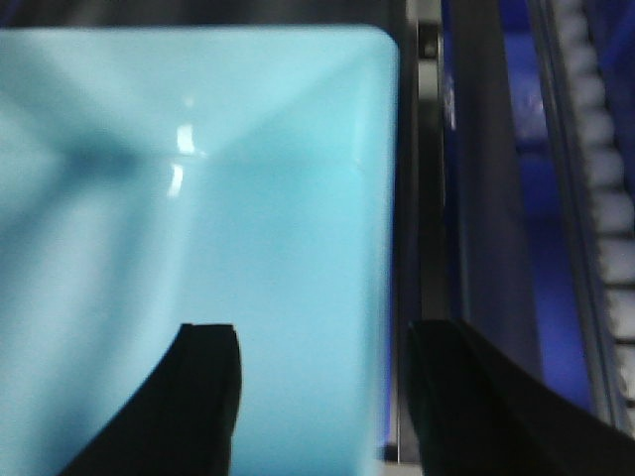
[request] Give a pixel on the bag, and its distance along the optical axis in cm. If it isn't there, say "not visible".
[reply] not visible
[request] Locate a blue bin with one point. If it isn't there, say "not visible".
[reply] (198, 178)
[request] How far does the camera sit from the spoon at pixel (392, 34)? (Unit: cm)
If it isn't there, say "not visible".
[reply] not visible
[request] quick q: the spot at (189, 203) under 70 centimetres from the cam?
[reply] yep
